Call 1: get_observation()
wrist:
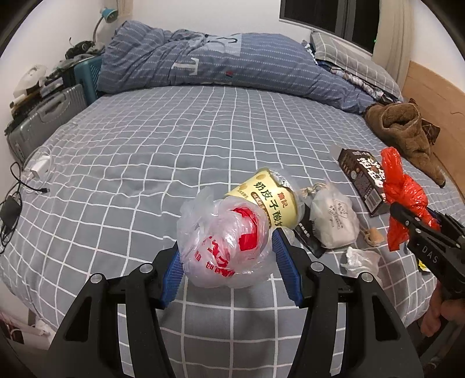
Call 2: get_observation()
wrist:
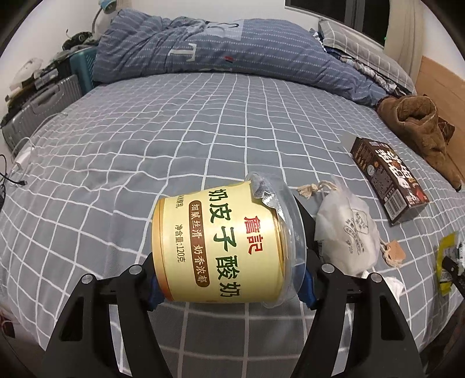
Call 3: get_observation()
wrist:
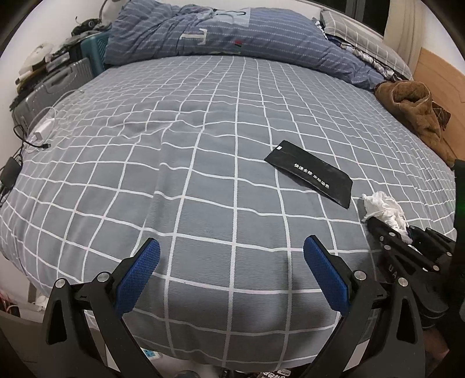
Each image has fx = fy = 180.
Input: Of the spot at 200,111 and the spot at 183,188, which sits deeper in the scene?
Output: the spot at 200,111
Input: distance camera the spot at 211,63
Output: 539 mm
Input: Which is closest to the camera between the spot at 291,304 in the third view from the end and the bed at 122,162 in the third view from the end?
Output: the spot at 291,304 in the third view from the end
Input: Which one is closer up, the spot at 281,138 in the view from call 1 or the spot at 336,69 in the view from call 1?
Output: the spot at 281,138 in the view from call 1
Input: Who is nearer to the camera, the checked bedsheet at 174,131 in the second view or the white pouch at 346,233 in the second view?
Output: the white pouch
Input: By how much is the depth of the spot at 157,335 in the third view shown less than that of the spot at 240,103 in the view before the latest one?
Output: 292 mm
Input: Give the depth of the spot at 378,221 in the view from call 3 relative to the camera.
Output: 139 mm
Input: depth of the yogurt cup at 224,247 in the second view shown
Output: 69 mm
